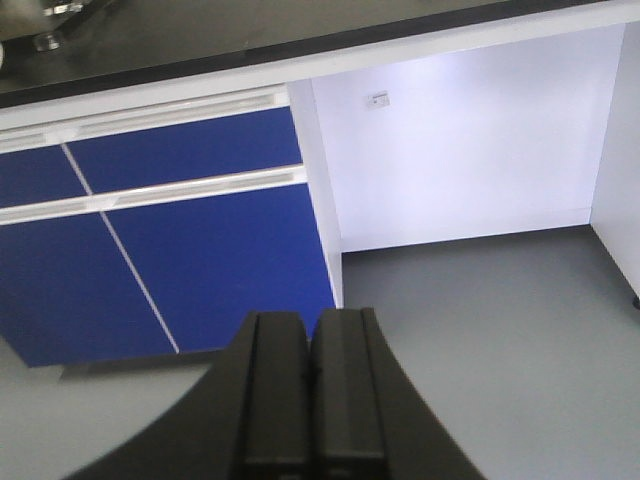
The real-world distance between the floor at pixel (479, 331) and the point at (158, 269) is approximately 29.0 in.
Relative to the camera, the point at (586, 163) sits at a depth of 47.6 in.
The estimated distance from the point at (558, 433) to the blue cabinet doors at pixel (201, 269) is 29.8 in.
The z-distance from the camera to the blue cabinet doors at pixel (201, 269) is 39.5 in.
